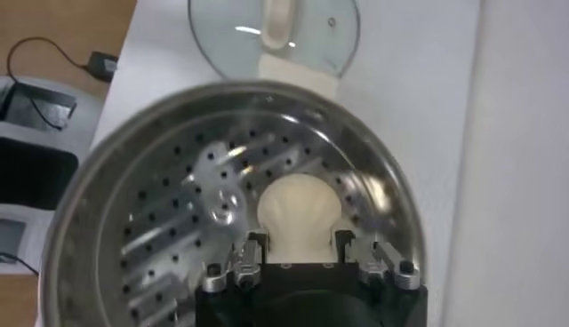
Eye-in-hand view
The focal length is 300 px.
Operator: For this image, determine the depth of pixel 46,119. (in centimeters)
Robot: Roughly 90.9 centimeters.
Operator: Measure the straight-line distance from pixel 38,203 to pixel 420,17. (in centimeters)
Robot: Roughly 104.7 centimeters.
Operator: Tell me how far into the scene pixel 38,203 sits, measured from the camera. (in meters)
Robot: Roughly 0.815 meters.
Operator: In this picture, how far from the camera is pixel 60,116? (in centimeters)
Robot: Roughly 91.3 centimeters.
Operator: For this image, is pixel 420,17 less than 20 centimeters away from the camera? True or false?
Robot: False.
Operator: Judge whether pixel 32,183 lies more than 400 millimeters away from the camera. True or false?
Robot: True.
